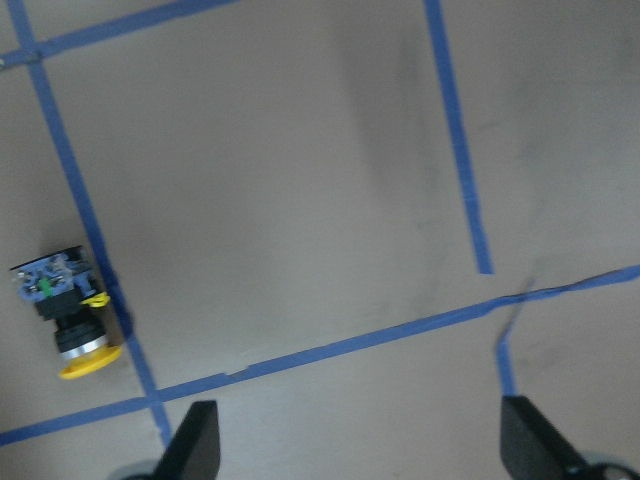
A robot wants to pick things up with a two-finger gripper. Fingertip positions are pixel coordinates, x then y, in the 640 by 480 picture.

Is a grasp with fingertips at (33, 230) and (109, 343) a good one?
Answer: No

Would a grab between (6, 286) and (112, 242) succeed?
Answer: Yes

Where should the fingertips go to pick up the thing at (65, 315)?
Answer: [[52, 242], [114, 364]]

